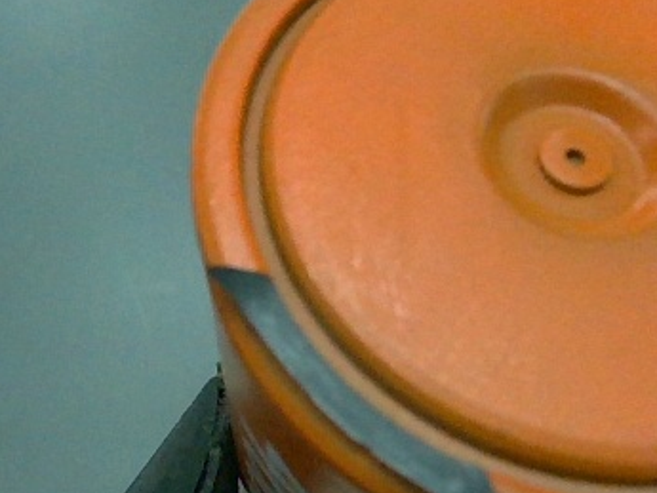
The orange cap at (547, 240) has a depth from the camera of 63 mm.
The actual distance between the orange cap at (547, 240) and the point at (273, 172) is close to 23 mm.
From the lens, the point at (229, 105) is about 62 mm away.
